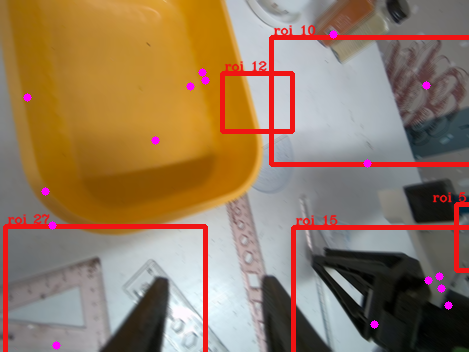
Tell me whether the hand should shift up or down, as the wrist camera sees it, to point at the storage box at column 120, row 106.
Up

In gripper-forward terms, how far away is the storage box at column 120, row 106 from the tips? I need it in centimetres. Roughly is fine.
About 14 cm

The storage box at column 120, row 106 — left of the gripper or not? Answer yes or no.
Yes

